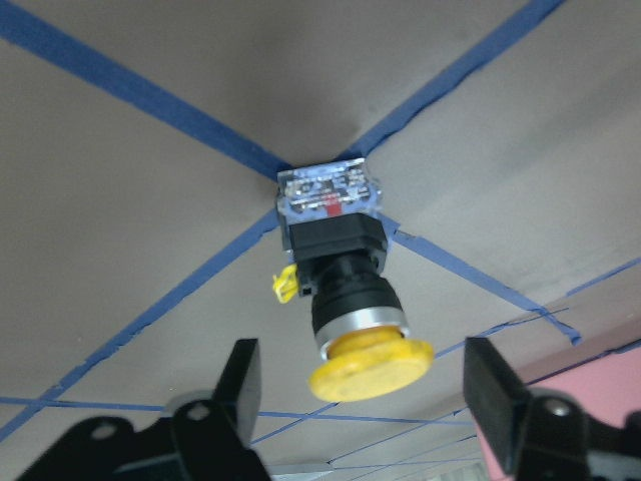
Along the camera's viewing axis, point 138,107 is 136 millimetres out.
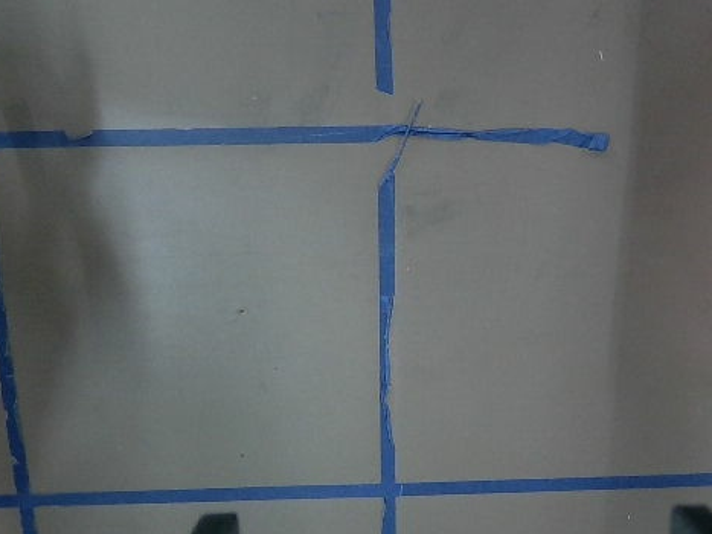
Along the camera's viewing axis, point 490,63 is 411 millimetres out.
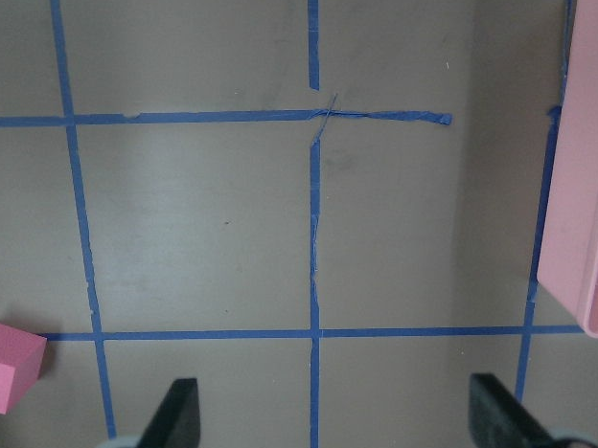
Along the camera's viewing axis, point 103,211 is 460 millimetres out.
